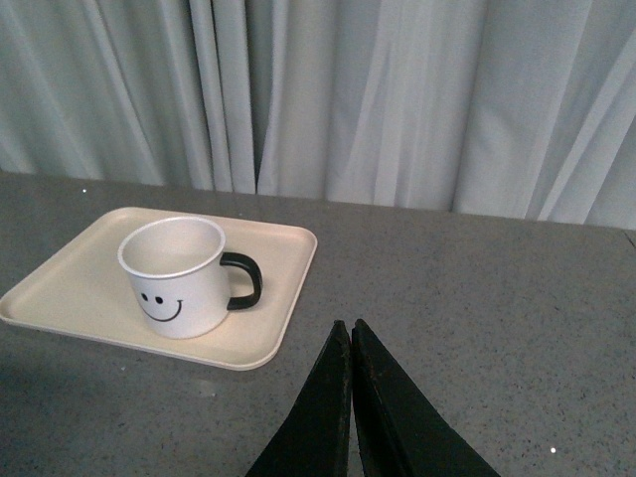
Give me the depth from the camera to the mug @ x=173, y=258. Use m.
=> 0.404
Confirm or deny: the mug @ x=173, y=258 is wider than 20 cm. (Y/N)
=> N
